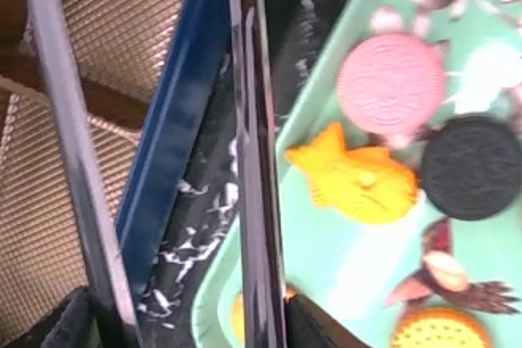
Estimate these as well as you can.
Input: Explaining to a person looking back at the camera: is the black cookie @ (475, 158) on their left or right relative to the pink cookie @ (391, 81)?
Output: left
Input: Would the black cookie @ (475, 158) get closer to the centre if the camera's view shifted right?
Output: yes
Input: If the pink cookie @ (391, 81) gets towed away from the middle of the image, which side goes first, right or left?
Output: right
